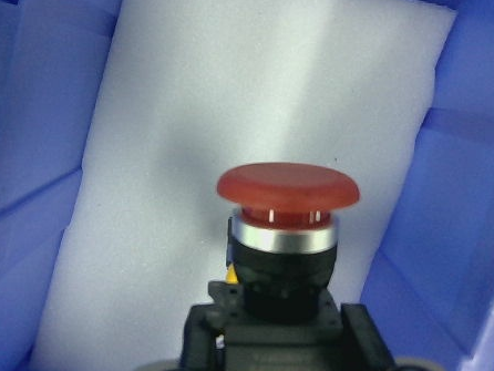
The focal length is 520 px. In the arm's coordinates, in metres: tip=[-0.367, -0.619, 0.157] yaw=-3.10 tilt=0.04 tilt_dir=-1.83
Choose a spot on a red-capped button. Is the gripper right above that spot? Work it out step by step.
Red-capped button: at (279, 194)
Spot straight below the gripper: (277, 335)
Gap right in the image ≈ 0.001 m
Gap up in the image ≈ 0.045 m
Image right, in the arm's axes = (cos(yaw), sin(yaw)) = (cos(-3.10), sin(-3.10)) = (-0.999, -0.042)
Image up, in the arm's axes = (-sin(yaw), cos(yaw)) = (0.042, -0.999)
Move = gap right × image right + gap up × image up = 0.001 × (-0.999, -0.042) + 0.045 × (0.042, -0.999) = (0.001, -0.045) m
Goal = tip + move = (-0.367, -0.619) + (0.001, -0.045) = (-0.366, -0.664) m
Length of the move = √(0.001² + (-0.045)²) = 0.045 m
Lined up (within 0.02 m)? 0.045 ≥ 0.02, so no
